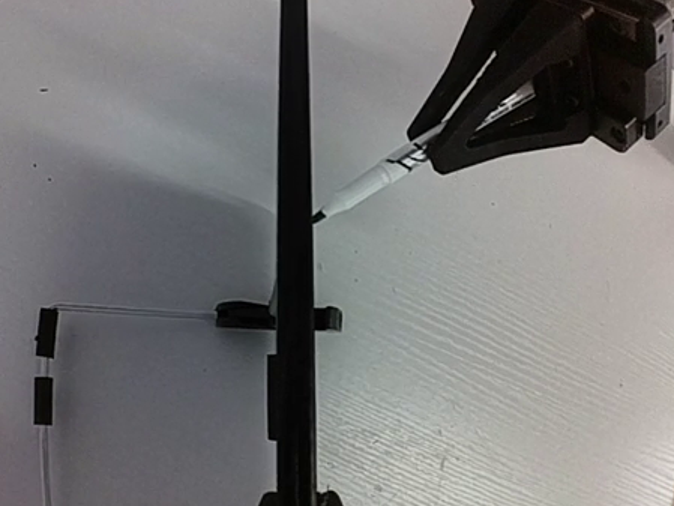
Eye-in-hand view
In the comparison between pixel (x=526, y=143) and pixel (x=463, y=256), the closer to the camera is pixel (x=526, y=143).
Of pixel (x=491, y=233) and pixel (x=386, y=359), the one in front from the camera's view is pixel (x=386, y=359).
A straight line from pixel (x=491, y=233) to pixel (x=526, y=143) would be 17 centimetres long.
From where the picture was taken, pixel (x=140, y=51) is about 34 centimetres away.
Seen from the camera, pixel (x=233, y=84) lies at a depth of 35 centimetres.
